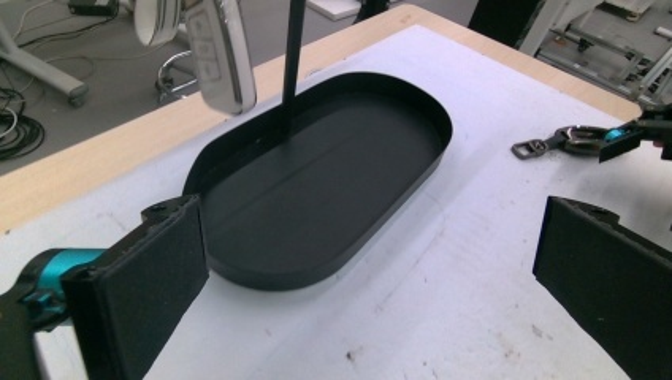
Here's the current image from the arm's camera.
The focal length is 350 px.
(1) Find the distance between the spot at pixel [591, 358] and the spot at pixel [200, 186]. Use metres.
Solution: ~0.335 metres
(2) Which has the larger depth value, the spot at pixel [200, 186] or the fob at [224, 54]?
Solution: the spot at pixel [200, 186]
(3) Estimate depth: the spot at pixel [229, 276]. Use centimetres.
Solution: ~24.6 centimetres
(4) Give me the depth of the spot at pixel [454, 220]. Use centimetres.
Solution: ~31.9 centimetres
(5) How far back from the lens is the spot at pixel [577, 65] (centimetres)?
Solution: ~182.1 centimetres
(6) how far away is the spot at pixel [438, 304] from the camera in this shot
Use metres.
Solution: ~0.263 metres
